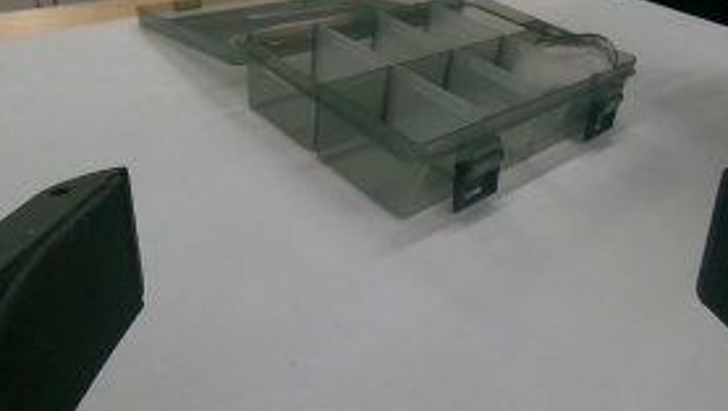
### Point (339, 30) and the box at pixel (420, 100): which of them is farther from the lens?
point (339, 30)

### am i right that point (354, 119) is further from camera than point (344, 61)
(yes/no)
No

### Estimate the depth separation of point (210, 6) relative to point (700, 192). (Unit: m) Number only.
0.131

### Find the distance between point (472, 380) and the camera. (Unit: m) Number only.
0.192

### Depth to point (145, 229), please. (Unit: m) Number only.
0.232

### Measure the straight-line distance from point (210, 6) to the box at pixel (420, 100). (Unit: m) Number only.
0.236

